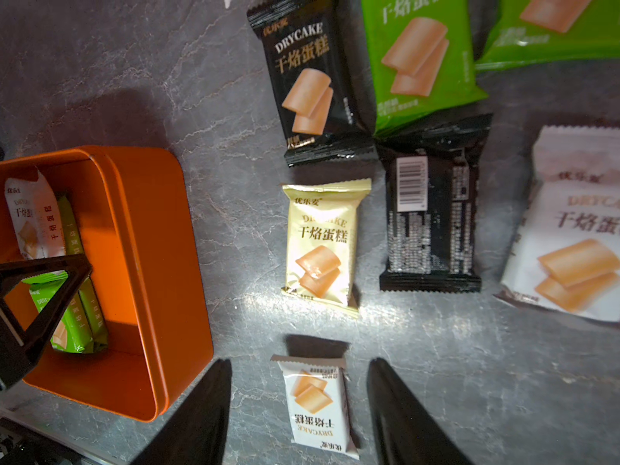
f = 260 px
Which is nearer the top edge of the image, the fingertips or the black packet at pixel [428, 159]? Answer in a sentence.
The black packet at pixel [428, 159] is closer to the top edge than the fingertips.
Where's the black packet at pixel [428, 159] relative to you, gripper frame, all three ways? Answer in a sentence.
The displacement from the fingertips to the black packet at pixel [428, 159] in the end-effector frame is 6.7 centimeters to the right, 5.7 centimeters up and 7.3 centimeters forward.
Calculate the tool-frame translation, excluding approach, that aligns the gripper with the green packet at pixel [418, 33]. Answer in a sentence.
To center the green packet at pixel [418, 33] on the tool axis, the gripper moves 5.6 centimeters to the right and 11.0 centimeters up.
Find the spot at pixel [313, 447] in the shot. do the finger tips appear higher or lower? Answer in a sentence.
In the shot, the finger tips appear higher than the spot at pixel [313, 447].
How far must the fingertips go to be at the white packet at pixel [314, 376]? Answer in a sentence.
Measured from the fingertips, the white packet at pixel [314, 376] is 10.4 centimeters away.
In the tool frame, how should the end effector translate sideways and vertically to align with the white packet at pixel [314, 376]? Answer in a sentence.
The sideways and vertical offset from the gripper's axis to the white packet at pixel [314, 376] is 1.2 centimeters to the right and 8.4 centimeters down.
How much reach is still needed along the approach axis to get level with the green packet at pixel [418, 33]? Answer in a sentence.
Projected onto the approach axis, the distance from the fingertips to the green packet at pixel [418, 33] comes to 8.6 centimeters.
